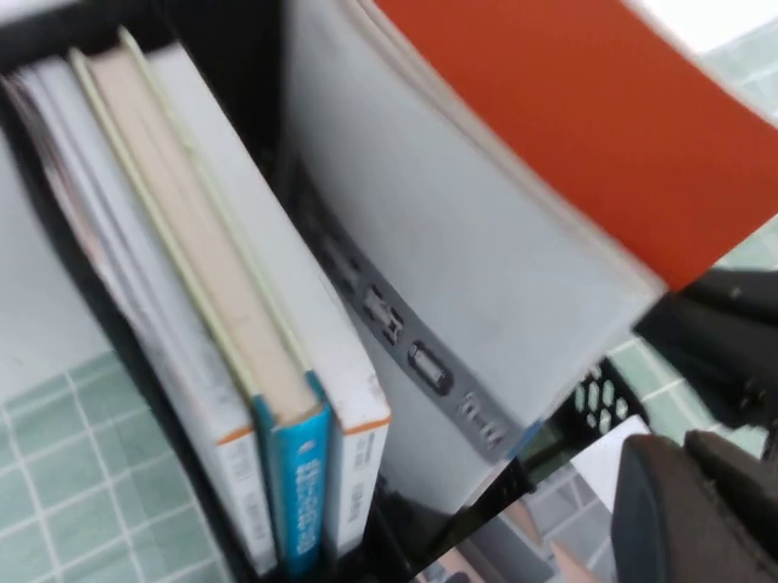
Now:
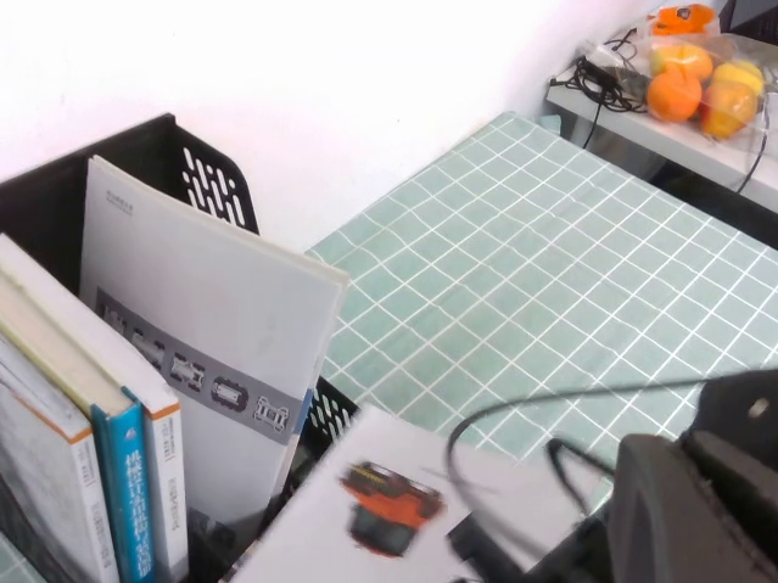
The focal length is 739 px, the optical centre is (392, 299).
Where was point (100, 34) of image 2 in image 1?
out of view
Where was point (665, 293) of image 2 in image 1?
out of view
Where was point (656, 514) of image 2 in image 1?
on the gripper
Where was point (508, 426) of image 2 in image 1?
out of view
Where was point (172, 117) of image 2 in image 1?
out of view
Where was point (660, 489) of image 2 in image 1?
on the gripper
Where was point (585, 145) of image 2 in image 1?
out of view
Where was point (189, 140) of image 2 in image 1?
out of view
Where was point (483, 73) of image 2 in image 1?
out of view
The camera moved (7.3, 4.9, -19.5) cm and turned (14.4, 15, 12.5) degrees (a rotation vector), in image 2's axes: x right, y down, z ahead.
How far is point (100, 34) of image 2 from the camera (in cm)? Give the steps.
In image 1: out of view, so can't triangulate
Depth ≈ 52.4 cm
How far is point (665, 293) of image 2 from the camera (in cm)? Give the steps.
In image 1: out of view, so can't triangulate
Depth ≈ 89.4 cm
